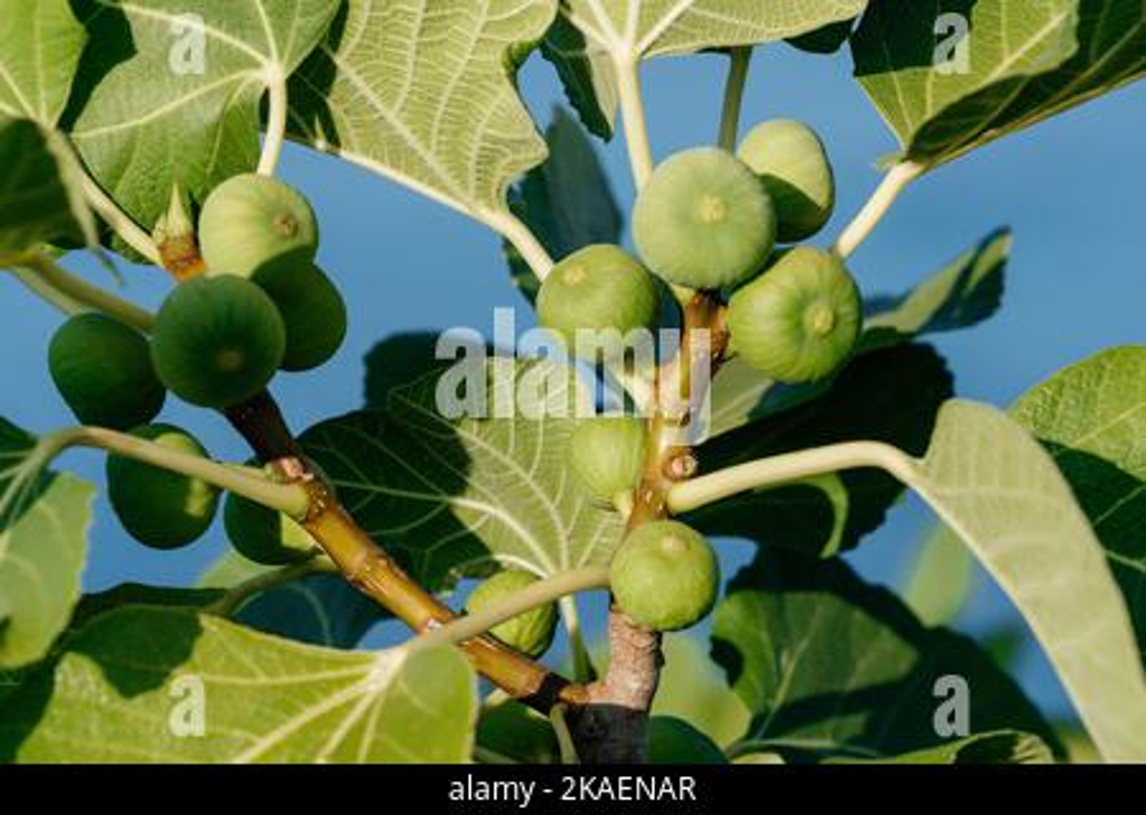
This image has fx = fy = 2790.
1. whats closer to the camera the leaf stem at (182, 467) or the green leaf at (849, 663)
The closer one is the leaf stem.
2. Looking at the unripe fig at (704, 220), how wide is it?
Around 1.4 in, I'd say.
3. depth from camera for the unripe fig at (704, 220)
About 28.1 in from the camera.
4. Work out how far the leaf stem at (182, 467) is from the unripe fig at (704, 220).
5.8 in
